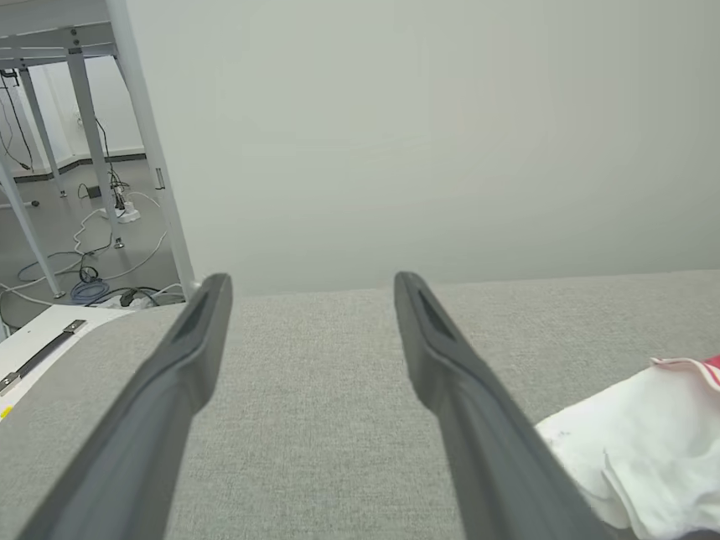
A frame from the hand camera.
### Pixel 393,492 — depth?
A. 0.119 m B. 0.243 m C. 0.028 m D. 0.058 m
B

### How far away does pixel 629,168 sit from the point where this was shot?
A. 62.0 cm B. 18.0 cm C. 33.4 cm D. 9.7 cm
A

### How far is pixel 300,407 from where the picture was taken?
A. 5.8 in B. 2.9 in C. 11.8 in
C

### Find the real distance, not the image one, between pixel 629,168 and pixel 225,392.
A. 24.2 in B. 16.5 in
A

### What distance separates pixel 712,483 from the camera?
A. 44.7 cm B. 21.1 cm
B

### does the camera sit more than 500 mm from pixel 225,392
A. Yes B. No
B

